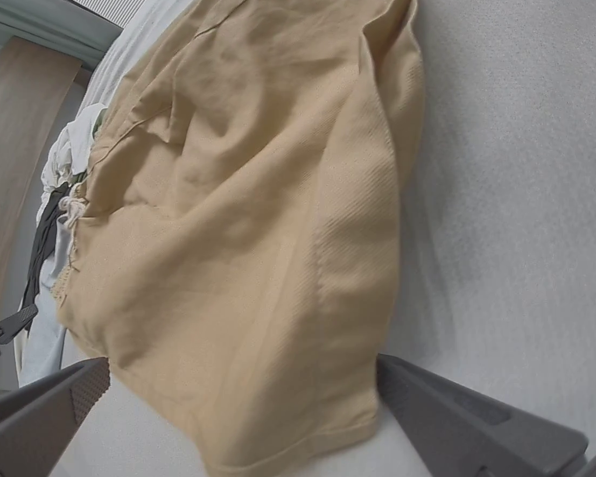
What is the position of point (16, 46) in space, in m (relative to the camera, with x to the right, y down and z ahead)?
(-1.191, -0.858, 0.654)

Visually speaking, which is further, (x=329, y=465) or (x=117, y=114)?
(x=117, y=114)

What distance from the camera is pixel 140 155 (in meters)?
0.224

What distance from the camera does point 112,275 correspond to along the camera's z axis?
6.62 inches

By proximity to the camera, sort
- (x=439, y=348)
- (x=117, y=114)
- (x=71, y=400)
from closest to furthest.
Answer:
(x=71, y=400) < (x=439, y=348) < (x=117, y=114)

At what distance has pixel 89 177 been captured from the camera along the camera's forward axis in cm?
26.1

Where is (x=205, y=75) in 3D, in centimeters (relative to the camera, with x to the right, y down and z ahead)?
(-5.0, -9.5, 13.9)

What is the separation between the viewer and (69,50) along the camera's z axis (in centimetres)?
82.9

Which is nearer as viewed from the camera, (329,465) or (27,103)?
(329,465)

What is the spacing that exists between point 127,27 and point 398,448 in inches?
51.46

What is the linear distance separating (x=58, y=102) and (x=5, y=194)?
0.485m

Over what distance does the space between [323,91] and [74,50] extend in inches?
57.75

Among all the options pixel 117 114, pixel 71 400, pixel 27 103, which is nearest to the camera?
pixel 71 400

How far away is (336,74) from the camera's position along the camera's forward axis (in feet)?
0.388

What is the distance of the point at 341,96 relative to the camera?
0.111 metres

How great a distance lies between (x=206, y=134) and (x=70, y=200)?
0.287 metres

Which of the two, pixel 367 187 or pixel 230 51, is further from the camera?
pixel 230 51

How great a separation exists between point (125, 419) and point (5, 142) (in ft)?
3.719

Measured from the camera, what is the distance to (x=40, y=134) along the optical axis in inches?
29.11

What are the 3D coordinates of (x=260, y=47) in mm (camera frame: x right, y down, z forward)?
(-15, -98, 124)

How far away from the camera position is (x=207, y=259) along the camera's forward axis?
0.135 meters

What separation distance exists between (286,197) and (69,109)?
54.26 inches

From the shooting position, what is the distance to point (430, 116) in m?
0.092
